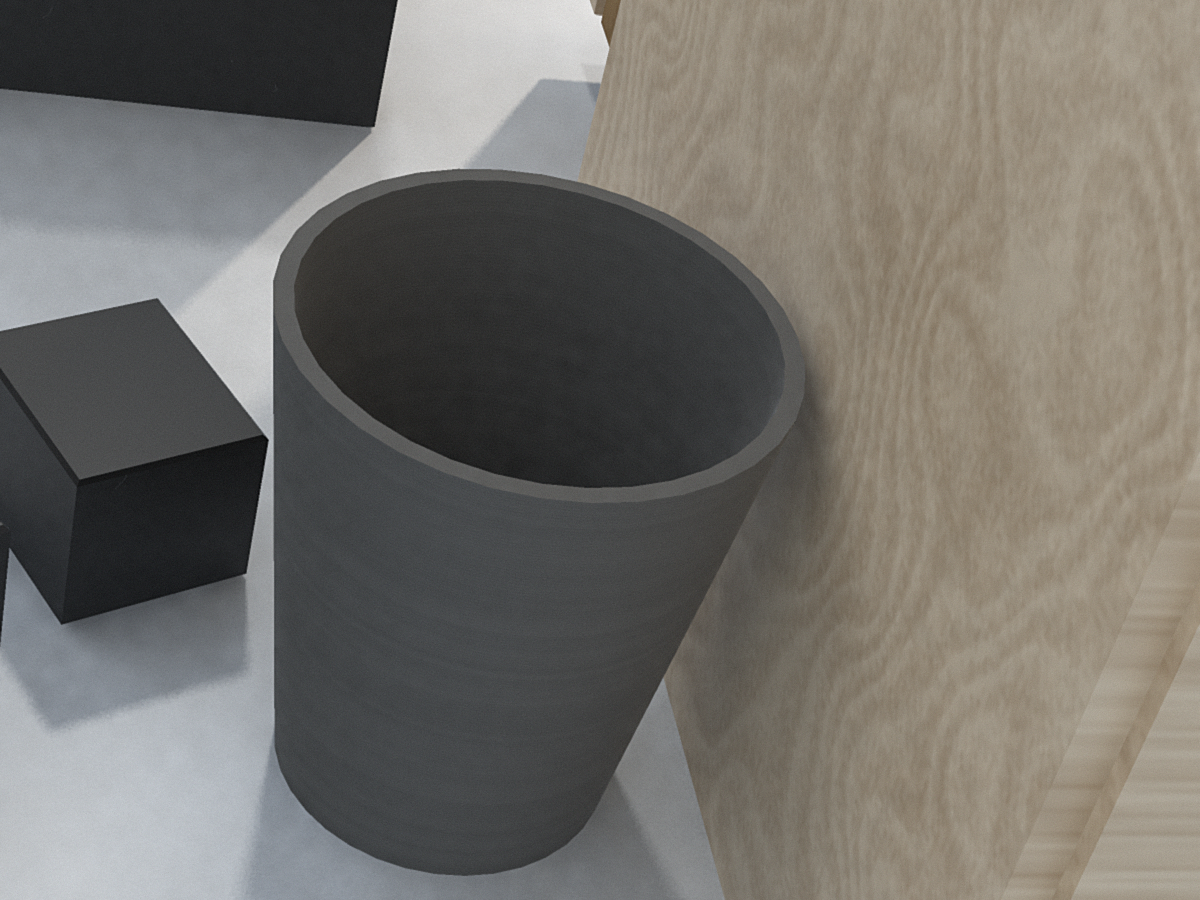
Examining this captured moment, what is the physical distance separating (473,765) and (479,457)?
0.197 ft

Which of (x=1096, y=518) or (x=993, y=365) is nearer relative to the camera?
(x=1096, y=518)

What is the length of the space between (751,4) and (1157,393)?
15.9 centimetres

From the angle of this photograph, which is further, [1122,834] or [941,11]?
[941,11]

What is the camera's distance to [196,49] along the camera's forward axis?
1.842ft

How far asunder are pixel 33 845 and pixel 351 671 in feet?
0.189

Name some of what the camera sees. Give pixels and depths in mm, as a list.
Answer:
- block [122,461]: 433 mm

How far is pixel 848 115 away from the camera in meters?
0.391

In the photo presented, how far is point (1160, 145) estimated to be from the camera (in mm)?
297

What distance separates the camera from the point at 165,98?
0.568 m

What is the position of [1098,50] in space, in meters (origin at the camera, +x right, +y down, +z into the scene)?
(0.057, -0.046, 0.313)

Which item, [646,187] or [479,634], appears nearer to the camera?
[479,634]

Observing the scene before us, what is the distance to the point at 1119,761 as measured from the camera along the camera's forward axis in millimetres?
315

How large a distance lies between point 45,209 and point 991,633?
262 mm

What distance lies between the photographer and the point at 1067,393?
12.50 inches

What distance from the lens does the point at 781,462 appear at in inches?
16.26

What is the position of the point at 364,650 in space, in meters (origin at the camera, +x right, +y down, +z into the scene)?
(-0.034, 0.029, 0.391)

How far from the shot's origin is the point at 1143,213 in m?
0.301
